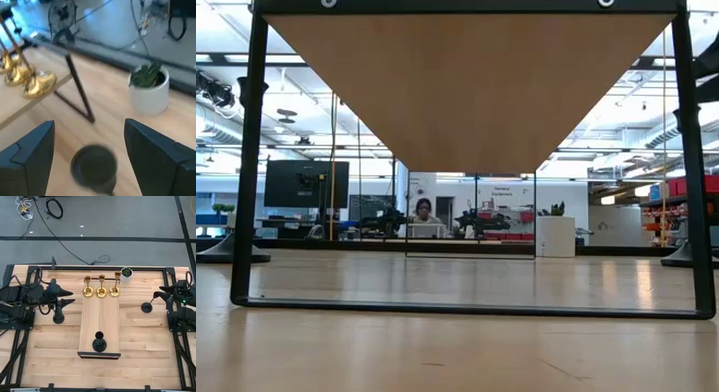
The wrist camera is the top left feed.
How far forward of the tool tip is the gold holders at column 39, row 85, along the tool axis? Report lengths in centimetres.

19.4 cm

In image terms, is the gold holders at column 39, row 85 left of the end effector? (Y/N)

Y

